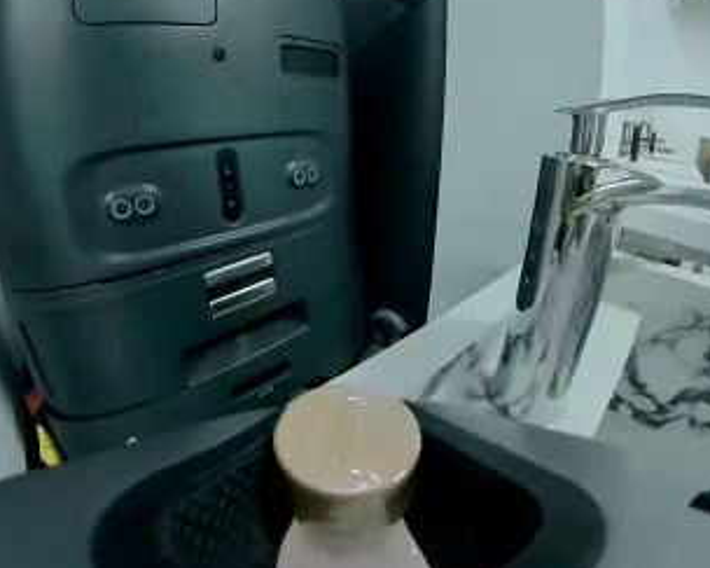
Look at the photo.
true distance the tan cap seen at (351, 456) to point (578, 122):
0.167 m
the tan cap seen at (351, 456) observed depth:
0.085 m
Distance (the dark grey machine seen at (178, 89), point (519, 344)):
0.396 m
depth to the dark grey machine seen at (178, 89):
0.320 m
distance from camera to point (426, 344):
0.208 m
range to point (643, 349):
0.317 m
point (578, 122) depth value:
0.140 m
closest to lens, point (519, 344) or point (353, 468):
point (353, 468)
